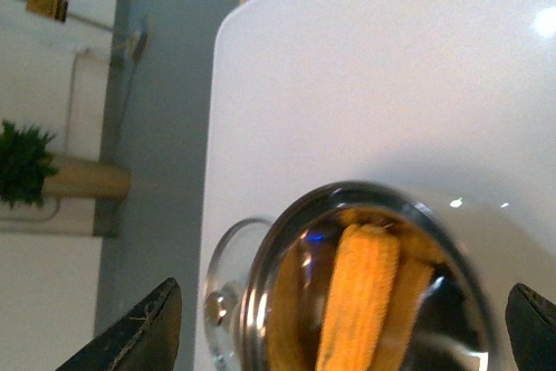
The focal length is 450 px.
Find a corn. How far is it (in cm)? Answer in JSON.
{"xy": [367, 253], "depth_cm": 34.1}
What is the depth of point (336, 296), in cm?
35.2
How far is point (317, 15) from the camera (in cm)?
60.1
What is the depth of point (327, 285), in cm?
39.9
